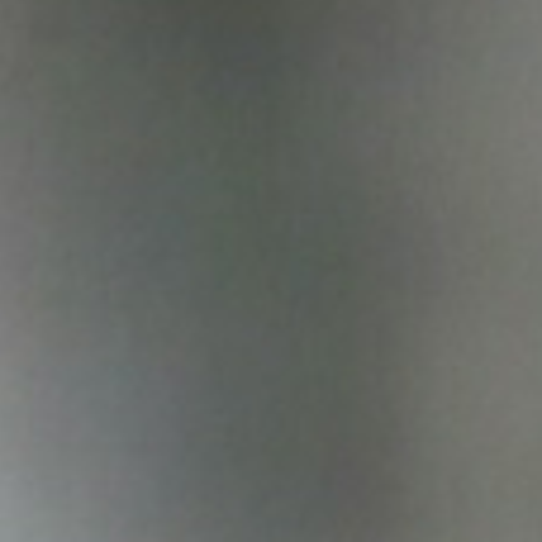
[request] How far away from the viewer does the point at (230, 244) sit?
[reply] 130mm
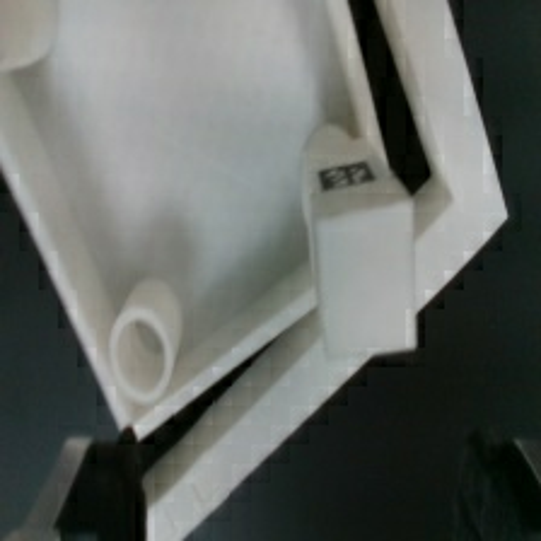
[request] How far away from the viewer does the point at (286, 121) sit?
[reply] 207mm
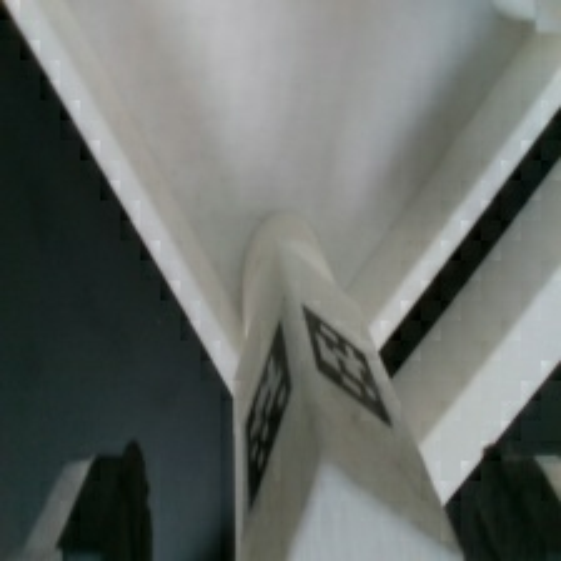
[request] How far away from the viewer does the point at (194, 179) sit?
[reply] 149mm
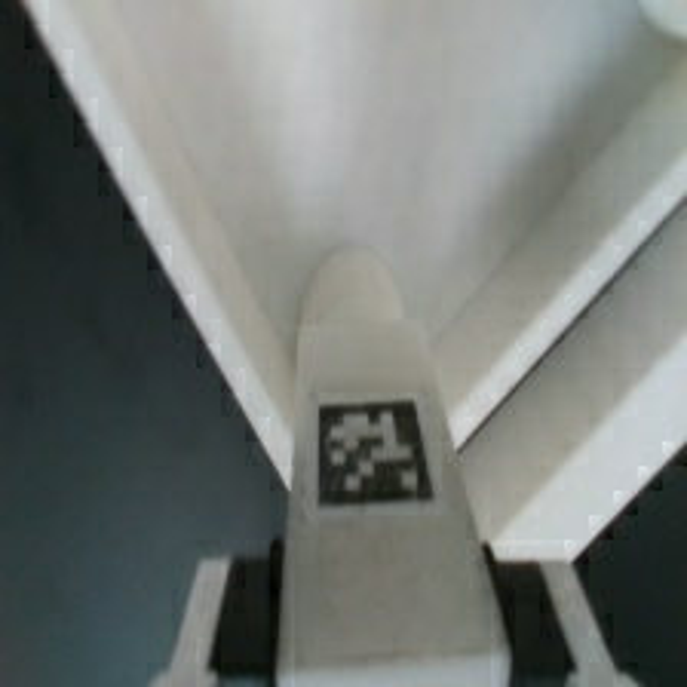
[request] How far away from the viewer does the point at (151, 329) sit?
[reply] 163mm
